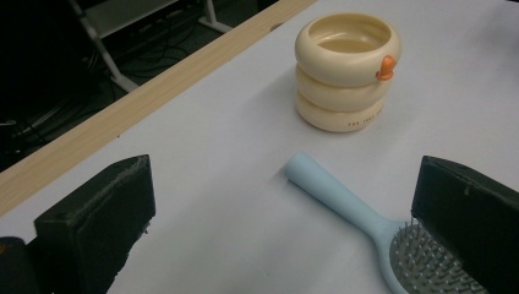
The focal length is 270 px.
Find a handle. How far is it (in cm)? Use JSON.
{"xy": [305, 173], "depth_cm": 25.2}
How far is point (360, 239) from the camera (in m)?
0.23
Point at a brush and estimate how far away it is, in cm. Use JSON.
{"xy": [420, 268], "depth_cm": 19.5}
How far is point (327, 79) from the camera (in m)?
0.25
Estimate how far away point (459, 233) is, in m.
0.07
